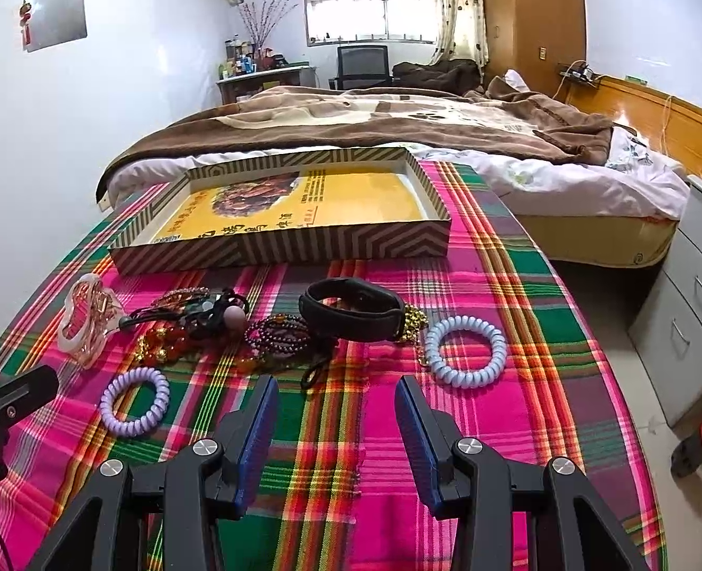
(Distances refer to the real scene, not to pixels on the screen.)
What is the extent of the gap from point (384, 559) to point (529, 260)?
26.1cm

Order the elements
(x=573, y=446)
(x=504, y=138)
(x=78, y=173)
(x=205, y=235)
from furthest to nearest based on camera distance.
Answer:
1. (x=78, y=173)
2. (x=504, y=138)
3. (x=205, y=235)
4. (x=573, y=446)

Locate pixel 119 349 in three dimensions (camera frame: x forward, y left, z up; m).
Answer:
(0.199, 0.176, -0.047)

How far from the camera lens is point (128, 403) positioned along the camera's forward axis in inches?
6.41

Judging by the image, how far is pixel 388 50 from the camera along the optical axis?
88.96 inches

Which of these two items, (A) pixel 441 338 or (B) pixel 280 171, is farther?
(B) pixel 280 171

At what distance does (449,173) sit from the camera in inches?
17.22

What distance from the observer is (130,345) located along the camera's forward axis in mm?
202

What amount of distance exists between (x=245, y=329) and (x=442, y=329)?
0.415 ft

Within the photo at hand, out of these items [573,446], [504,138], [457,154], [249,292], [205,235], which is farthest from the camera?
[504,138]

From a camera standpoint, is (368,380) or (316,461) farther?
(368,380)

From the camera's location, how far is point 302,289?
24.6 cm

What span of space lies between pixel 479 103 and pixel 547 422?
6.417 ft

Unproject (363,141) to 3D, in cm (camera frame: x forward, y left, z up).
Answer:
(76.2, -3.4, 36.1)

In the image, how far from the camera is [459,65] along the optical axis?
6.610 feet

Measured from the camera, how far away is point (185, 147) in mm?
764

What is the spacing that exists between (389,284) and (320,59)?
2.92 metres

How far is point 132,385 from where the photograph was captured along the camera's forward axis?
0.17 m

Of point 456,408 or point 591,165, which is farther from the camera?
point 591,165

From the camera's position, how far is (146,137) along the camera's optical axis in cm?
81.6

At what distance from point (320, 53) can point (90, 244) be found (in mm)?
2812

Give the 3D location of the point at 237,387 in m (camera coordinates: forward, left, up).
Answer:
(0.177, 0.067, -0.060)

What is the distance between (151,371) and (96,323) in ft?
0.23
